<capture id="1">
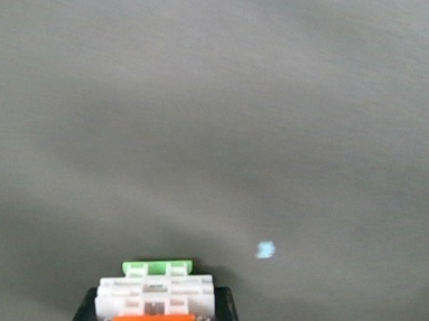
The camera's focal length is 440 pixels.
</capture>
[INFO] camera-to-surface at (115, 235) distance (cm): 14.8
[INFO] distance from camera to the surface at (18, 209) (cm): 14.5
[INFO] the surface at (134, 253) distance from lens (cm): 15.1
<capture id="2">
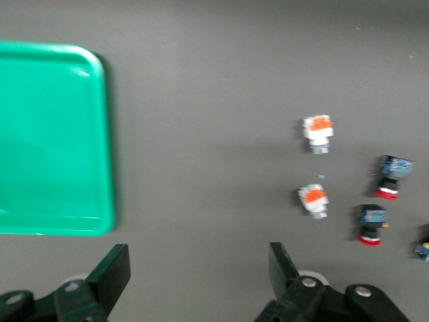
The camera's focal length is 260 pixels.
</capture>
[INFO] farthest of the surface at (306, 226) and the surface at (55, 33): surface at (306, 226)
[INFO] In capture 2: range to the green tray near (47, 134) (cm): 45.8
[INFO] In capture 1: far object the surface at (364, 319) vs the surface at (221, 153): surface at (364, 319)
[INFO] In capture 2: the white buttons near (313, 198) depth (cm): 46.9
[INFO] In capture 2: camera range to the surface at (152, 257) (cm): 53.7
